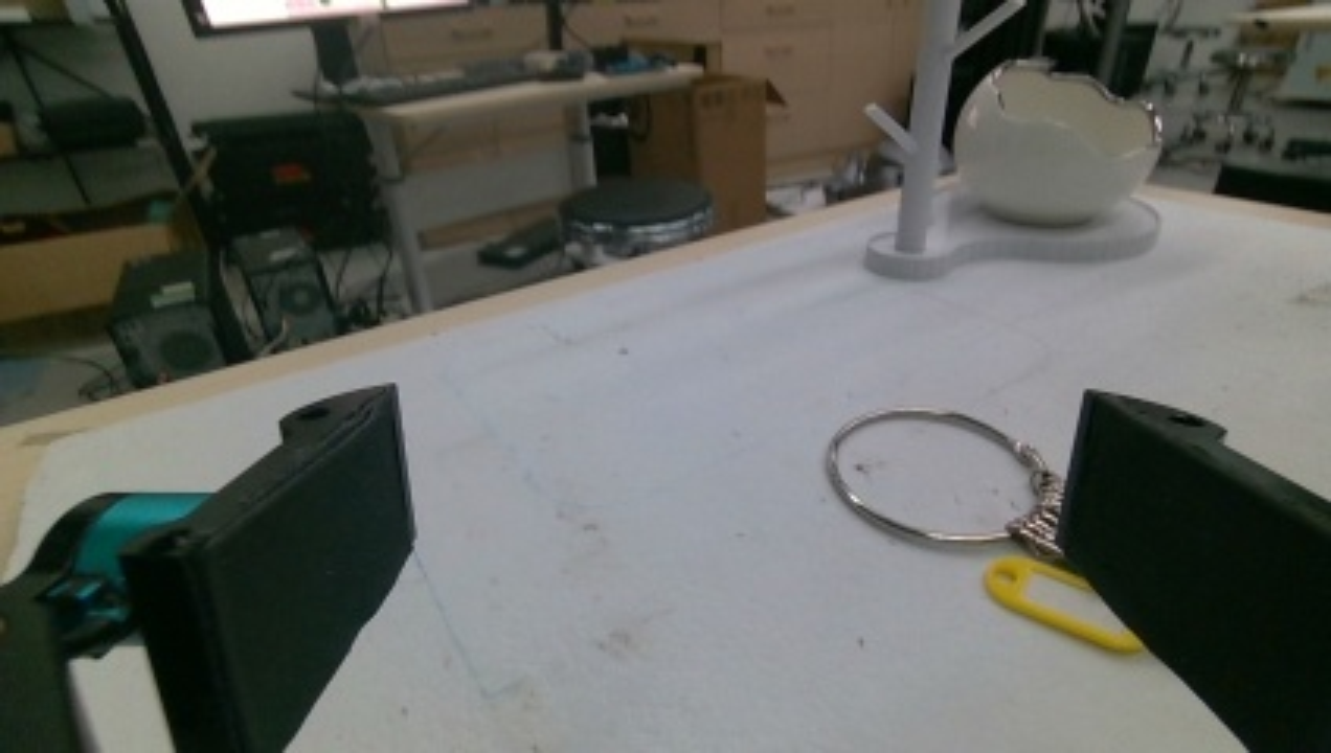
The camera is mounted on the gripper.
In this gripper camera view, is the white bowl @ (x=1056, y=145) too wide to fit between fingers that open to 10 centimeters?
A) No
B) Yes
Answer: B
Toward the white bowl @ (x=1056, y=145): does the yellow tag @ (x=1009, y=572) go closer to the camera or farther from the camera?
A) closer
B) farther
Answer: B
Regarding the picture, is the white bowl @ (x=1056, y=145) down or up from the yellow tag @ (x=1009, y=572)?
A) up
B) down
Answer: A
